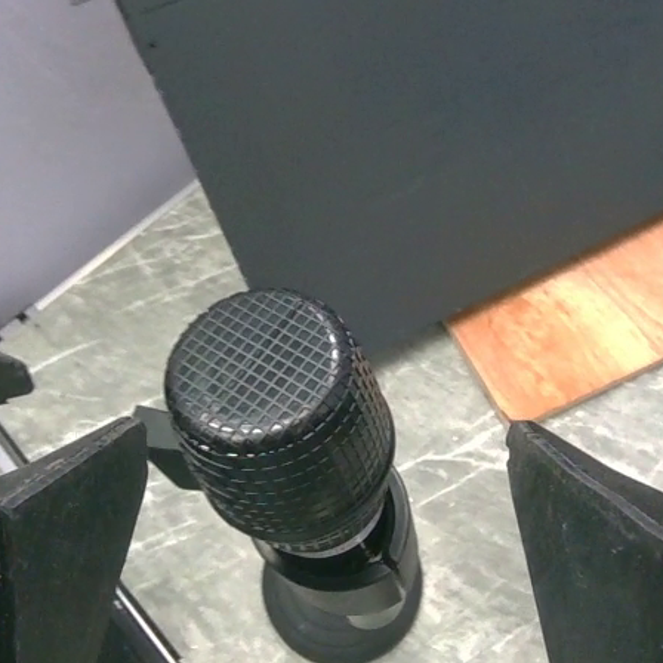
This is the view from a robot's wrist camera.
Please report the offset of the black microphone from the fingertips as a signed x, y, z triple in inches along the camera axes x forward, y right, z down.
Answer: (-1.5, -0.2, -0.3)
